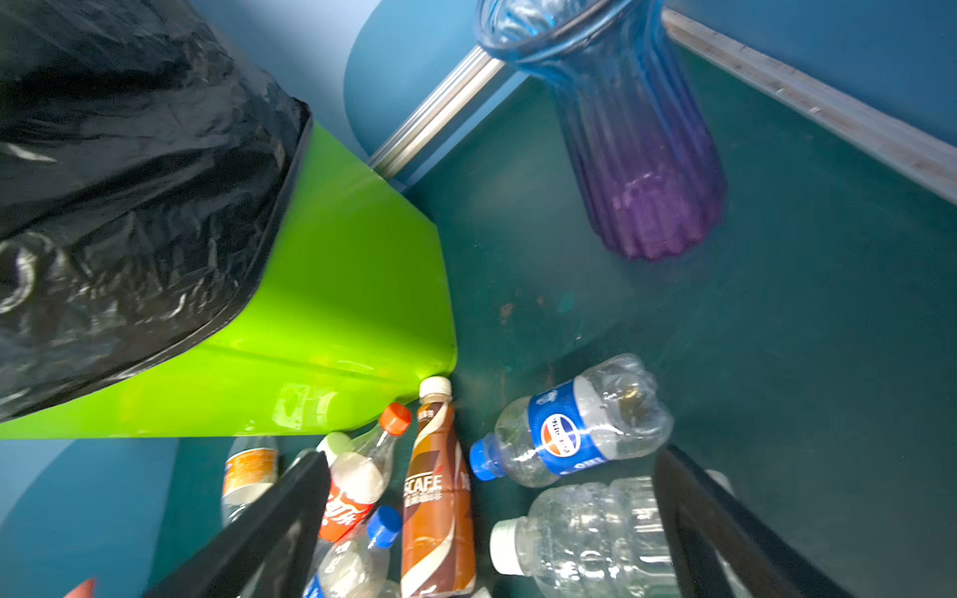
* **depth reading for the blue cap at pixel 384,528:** 32cm
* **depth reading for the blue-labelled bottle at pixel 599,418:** 22cm
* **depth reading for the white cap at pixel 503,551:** 24cm
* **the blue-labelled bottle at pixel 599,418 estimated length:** 15cm
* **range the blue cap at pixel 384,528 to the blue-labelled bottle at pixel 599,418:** 24cm
